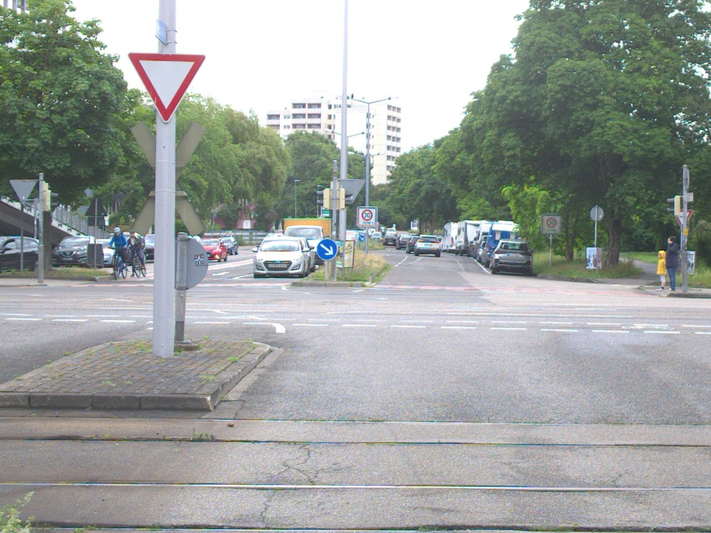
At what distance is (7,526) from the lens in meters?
7.45

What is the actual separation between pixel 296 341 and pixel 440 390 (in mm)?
5215

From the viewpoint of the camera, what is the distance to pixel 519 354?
18.5 m

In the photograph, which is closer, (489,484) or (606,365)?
(489,484)

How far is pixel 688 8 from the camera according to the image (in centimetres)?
6617

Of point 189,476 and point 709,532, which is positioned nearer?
point 709,532

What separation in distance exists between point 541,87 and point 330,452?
5647 cm

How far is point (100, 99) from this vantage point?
50.8 m

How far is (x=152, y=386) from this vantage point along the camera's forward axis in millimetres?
14519

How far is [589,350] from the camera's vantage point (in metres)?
18.8

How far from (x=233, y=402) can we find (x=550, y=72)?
53.7 meters

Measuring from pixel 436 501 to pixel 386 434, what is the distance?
3.14 m

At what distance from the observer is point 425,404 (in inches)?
562

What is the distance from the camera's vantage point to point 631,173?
6917 cm

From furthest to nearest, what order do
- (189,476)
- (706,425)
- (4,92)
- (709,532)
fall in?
1. (4,92)
2. (706,425)
3. (189,476)
4. (709,532)

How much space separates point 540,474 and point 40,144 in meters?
42.4

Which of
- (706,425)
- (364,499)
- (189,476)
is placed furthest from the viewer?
(706,425)

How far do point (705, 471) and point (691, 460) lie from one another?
0.55 metres

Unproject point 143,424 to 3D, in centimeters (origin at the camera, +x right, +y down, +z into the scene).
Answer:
(-169, 125, 1293)

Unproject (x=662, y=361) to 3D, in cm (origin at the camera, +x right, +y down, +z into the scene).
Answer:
(340, 105, 1793)

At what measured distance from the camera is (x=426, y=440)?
12.1 metres

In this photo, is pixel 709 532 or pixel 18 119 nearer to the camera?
pixel 709 532

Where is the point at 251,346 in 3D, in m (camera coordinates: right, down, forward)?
(-1.21, 0.93, 18.95)
